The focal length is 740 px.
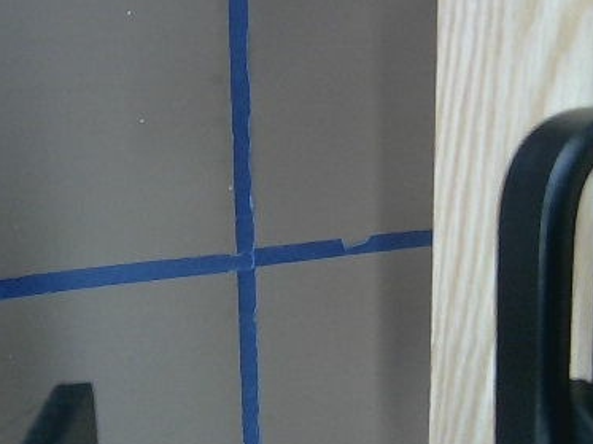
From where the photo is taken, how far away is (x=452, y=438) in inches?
8.79

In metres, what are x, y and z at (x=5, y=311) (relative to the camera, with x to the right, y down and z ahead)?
(-0.134, 0.041, 0.336)

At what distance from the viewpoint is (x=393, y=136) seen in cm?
39.1

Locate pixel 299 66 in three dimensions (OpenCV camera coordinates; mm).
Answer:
(1, -76, 364)

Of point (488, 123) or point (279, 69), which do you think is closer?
point (488, 123)

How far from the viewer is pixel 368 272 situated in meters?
0.403

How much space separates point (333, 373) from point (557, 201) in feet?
0.963

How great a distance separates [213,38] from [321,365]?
0.181 m

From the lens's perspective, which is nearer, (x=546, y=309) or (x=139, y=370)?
(x=546, y=309)

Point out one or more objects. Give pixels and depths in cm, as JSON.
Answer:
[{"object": "handle", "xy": [528, 370], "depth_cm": 13.3}]

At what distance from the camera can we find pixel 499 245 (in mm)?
137

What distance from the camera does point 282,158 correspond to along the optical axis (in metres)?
0.371

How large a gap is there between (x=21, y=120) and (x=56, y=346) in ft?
0.351

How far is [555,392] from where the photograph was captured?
131mm

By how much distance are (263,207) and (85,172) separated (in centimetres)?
8.9

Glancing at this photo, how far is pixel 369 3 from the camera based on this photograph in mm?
372

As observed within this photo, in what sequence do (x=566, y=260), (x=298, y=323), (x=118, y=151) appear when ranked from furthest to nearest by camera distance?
(x=298, y=323)
(x=118, y=151)
(x=566, y=260)

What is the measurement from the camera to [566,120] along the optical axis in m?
0.136
